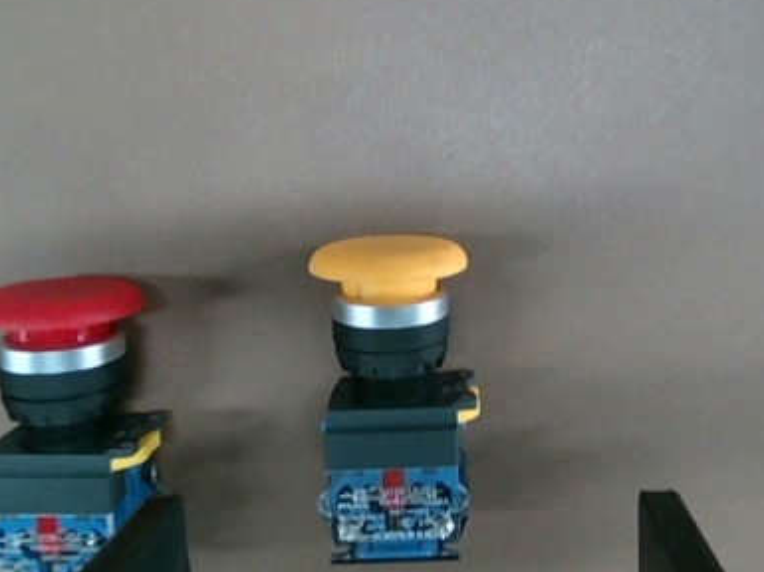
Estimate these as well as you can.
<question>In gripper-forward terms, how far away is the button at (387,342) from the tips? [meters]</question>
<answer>About 0.031 meters</answer>
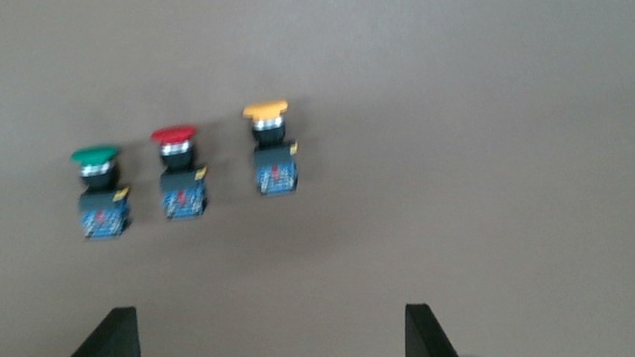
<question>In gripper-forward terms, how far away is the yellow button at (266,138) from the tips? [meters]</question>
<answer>About 0.240 meters</answer>
